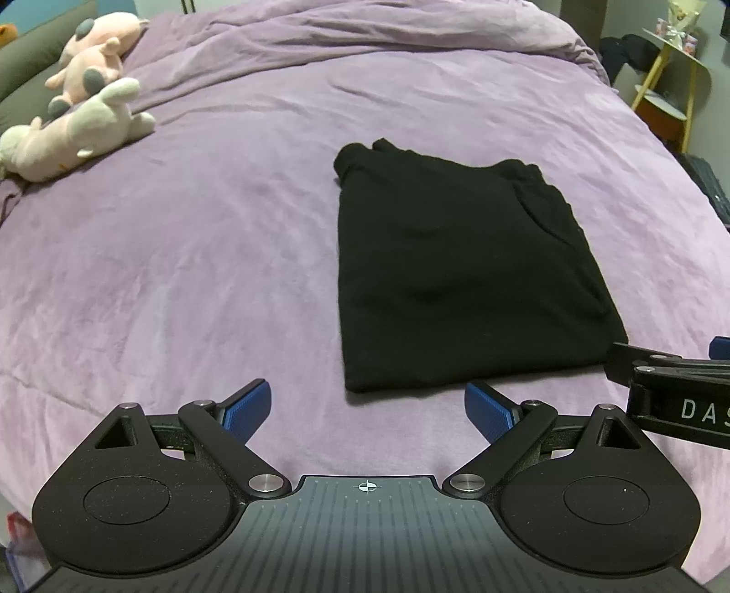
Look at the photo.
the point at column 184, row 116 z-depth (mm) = 540
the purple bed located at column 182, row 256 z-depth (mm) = 311
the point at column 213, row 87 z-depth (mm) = 613
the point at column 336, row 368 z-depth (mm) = 233
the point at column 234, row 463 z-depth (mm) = 68
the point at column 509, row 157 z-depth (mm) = 369
